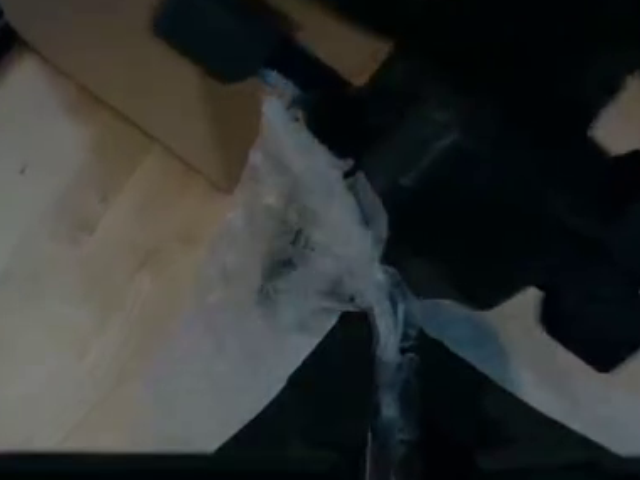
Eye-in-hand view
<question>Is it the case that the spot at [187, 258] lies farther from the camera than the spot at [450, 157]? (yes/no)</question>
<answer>Yes</answer>
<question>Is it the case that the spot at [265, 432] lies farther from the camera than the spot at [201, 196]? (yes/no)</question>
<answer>No</answer>
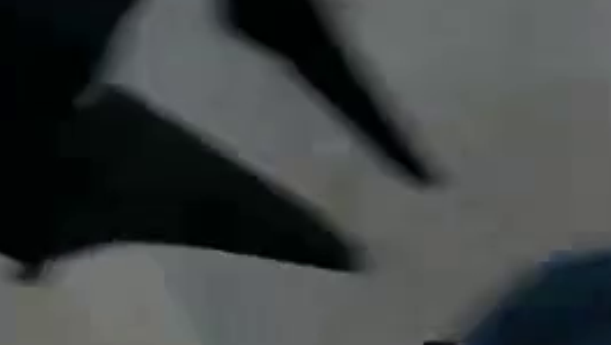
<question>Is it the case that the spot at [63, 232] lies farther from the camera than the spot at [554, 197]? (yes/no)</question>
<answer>No</answer>
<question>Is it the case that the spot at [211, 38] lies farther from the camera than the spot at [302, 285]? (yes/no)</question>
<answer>Yes</answer>
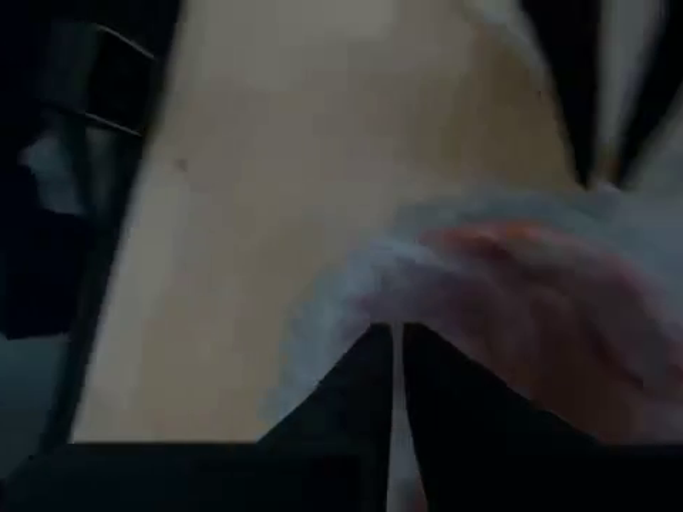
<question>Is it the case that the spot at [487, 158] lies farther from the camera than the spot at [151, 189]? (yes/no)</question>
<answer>No</answer>
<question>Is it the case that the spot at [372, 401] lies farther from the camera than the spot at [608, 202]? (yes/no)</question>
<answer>No</answer>
